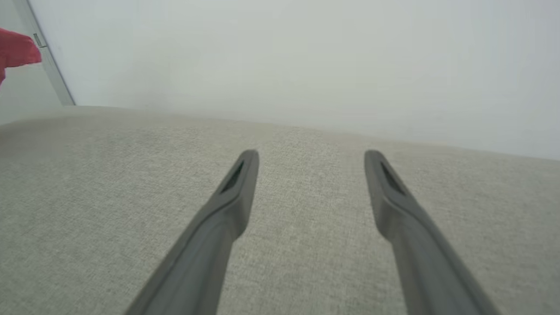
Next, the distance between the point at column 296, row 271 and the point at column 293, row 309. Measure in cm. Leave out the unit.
2.4
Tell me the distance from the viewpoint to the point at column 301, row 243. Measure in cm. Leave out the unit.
19.3
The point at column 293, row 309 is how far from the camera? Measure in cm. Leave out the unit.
15.6
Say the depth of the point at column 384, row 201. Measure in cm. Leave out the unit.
7.9
